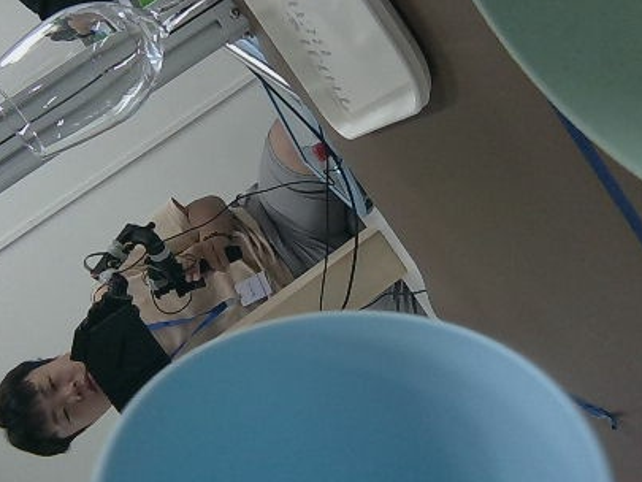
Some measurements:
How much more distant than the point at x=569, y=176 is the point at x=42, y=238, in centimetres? 209.3
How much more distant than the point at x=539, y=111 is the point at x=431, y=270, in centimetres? 34.4
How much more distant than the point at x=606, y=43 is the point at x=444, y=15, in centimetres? 15.8
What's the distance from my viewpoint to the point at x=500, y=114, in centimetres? 34.1
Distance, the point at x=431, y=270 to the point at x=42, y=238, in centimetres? 203.8
